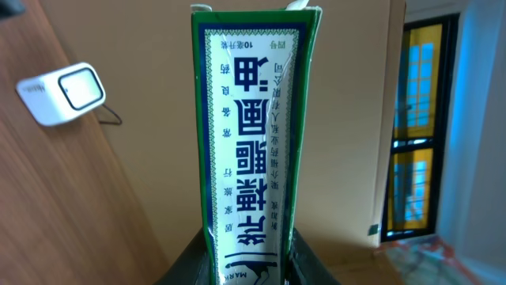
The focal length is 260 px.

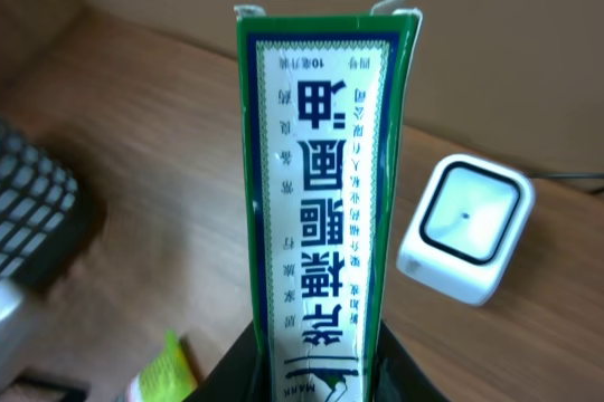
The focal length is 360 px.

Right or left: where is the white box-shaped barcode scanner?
right

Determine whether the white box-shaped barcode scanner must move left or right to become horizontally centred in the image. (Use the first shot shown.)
right

